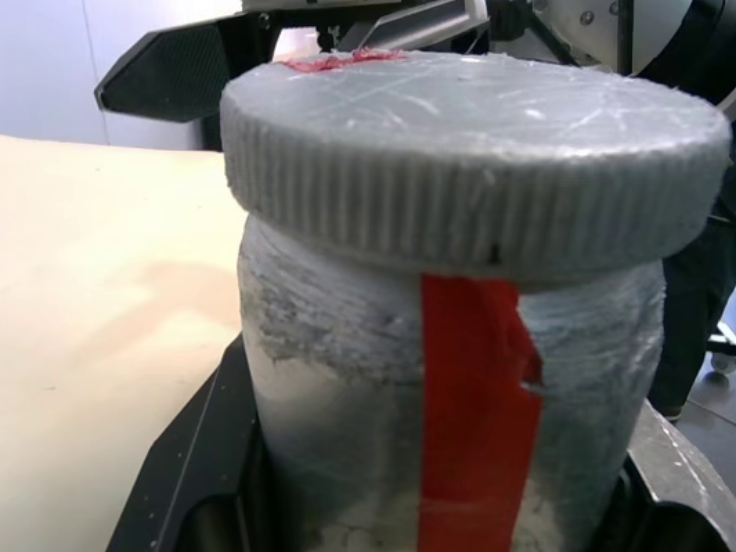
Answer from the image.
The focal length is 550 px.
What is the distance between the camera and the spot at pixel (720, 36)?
The camera is 21 centimeters from the spot at pixel (720, 36).
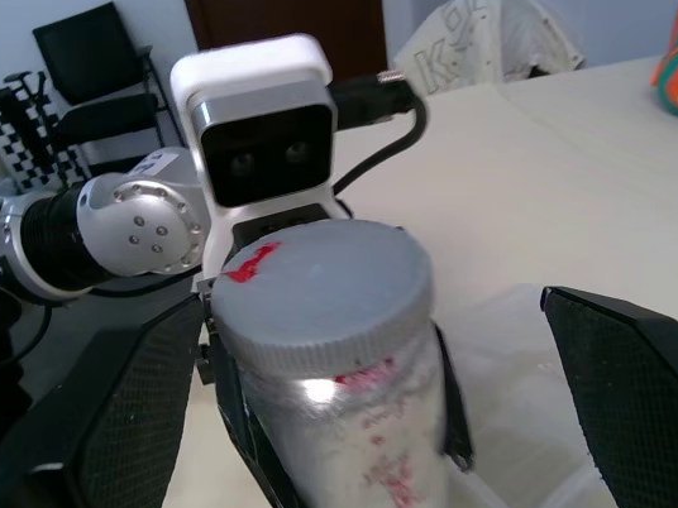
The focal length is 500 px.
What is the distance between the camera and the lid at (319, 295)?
The camera is 10 centimeters from the lid at (319, 295).
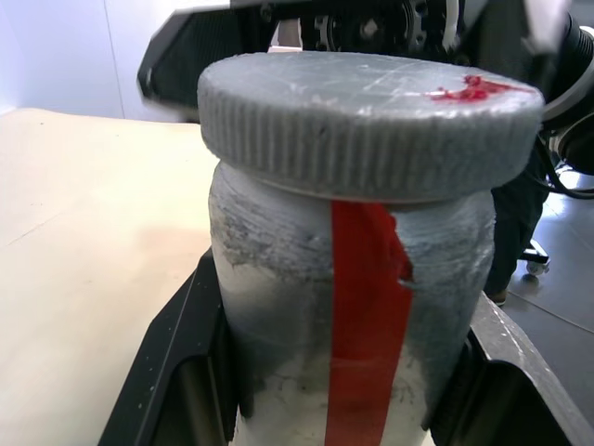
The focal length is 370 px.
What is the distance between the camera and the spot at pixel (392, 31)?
The camera is 11 centimeters from the spot at pixel (392, 31).
